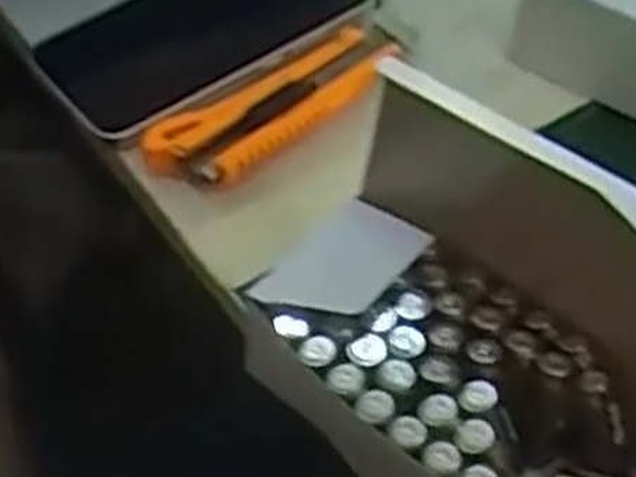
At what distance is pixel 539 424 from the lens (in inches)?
14.00

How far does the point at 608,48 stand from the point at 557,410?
193 millimetres

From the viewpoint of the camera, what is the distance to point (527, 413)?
0.35 meters

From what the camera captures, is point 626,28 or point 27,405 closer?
point 626,28

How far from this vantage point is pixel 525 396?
353mm

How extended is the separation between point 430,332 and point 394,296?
0.059 ft

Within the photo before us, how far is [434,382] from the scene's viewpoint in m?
0.34

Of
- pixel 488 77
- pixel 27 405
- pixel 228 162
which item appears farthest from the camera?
pixel 27 405

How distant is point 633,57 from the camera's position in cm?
47.2

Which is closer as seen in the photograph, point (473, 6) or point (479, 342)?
point (479, 342)

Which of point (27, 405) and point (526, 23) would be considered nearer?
point (526, 23)

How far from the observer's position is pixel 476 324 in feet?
1.16

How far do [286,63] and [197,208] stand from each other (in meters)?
0.08

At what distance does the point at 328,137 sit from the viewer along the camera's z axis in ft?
1.50

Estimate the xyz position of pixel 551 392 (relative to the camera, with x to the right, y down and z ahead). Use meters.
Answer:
(0.078, 0.052, 0.350)

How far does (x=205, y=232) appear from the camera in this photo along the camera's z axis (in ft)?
1.45

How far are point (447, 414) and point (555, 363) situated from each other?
0.133 ft

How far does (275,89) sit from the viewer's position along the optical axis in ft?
1.53

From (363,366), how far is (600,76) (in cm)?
21.0

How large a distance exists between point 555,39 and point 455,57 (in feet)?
0.17

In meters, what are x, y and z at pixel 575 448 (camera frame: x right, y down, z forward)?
(0.092, 0.075, 0.371)

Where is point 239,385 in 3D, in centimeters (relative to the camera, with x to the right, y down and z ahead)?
(-8.0, 14.9, 104.8)

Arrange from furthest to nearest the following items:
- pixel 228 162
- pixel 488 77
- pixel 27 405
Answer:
pixel 27 405, pixel 488 77, pixel 228 162
